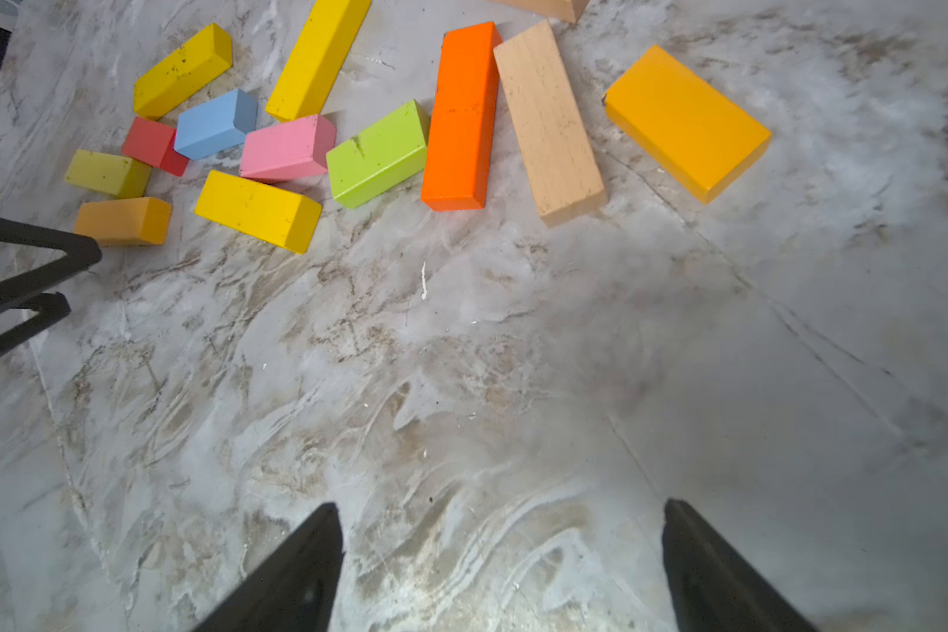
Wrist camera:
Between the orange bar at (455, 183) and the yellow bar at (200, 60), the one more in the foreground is the orange bar.
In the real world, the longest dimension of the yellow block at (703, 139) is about 6.1 cm.
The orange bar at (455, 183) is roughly 3.1 cm across.
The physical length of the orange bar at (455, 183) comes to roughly 9.1 cm.
